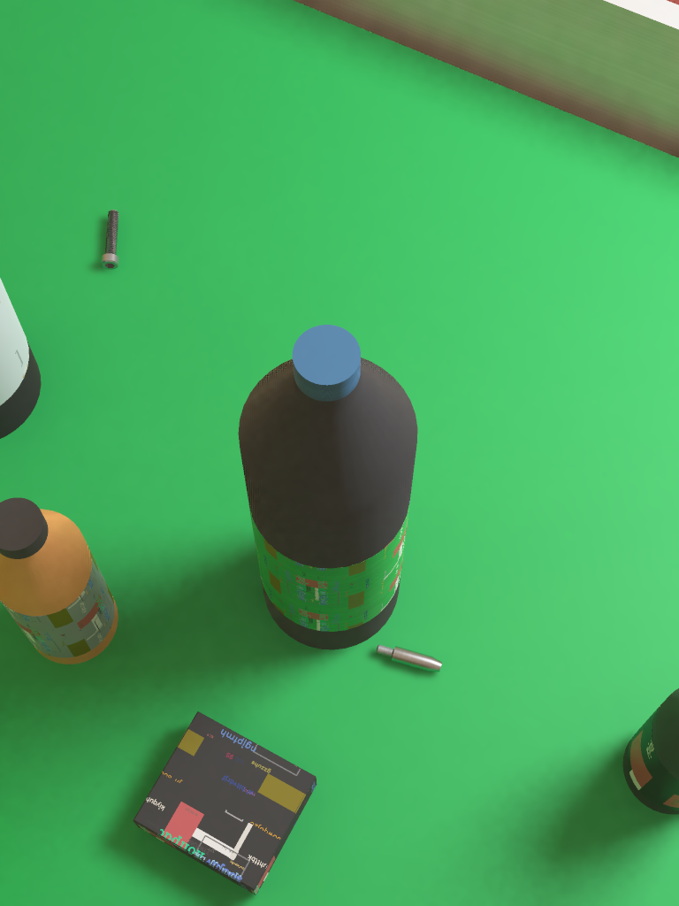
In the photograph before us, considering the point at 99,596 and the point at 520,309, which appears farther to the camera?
the point at 520,309

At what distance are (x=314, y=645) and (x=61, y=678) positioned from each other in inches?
6.30

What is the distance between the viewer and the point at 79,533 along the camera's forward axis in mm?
764

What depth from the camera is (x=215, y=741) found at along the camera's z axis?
0.810 m

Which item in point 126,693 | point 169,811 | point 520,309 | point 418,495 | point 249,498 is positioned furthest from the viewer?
point 520,309

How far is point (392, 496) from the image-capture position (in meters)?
0.663

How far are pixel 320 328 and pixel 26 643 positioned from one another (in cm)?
36.8

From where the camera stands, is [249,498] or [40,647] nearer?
[249,498]

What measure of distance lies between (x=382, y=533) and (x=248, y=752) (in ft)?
0.620

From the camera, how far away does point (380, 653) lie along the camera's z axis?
854 mm

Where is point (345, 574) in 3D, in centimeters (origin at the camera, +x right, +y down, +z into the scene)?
(0.3, 6.5, 73.1)

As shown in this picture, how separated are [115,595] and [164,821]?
6.11 inches

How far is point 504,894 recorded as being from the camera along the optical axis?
80.0 centimetres

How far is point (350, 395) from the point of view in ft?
1.991

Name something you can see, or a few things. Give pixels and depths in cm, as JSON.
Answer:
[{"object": "bolt", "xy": [111, 240], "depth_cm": 97.4}, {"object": "bottle", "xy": [53, 584], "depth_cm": 74.4}]

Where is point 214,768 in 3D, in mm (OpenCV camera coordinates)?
(-74, 186, 804)

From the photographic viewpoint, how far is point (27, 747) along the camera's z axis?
0.836m

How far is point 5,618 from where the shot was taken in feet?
2.852
